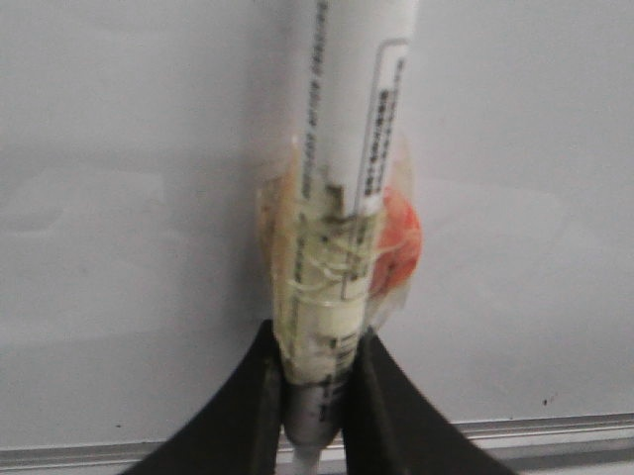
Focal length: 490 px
Prompt: I'd like the distance from the camera to the surface at x=52, y=249.
Response: 10.1 cm

Prompt: Verify: the surface at x=189, y=302 has smaller depth from the camera than the surface at x=553, y=22. Reply YES or NO.
Response: NO

Prompt: quick q: the whiteboard @ x=129, y=197 under 4.1 cm from the cam? Reply YES or NO.
Response: NO

